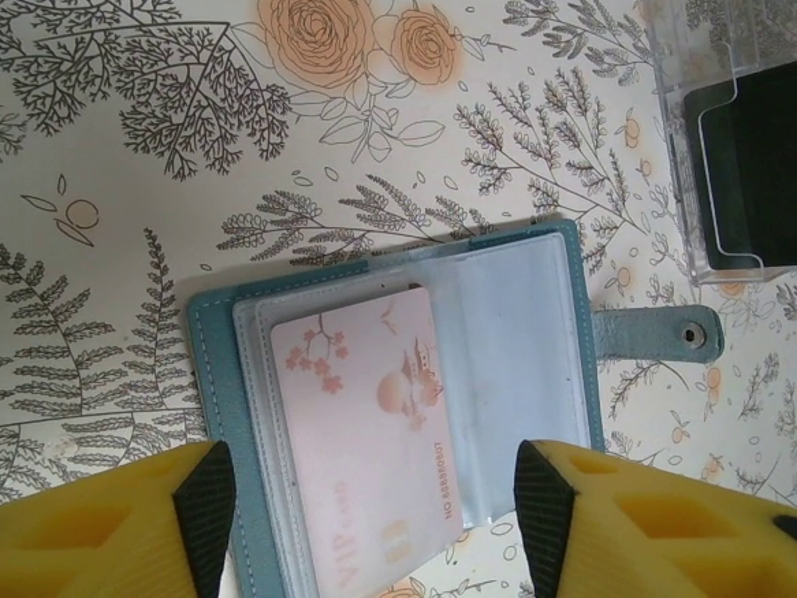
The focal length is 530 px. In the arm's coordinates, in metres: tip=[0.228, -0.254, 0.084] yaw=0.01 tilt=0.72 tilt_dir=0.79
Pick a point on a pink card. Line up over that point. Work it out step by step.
Pink card: pixel (360, 448)
Spot straight below the gripper: (258, 405)
Gap right in the image ≈ 0.031 m
Gap up in the image ≈ -0.016 m
Image right, in the arm's axes = (cos(yaw), sin(yaw)) = (cos(0.01), sin(0.01)) = (1.000, 0.010)
Image up, in the arm's axes = (-sin(yaw), cos(yaw)) = (-0.010, 1.000)
Move = gap right × image right + gap up × image up = 0.031 × (1.000, 0.010) + (-0.016) × (-0.010, 1.000) = (0.031, -0.016) m
Goal = tip + move = (0.228, -0.254) + (0.031, -0.016) = (0.259, -0.270) m
Length of the move = √(0.031² + (-0.016)²) = 0.035 m
Lined up to begin with (within 0.02 m)? 0.035 ≥ 0.02, so no
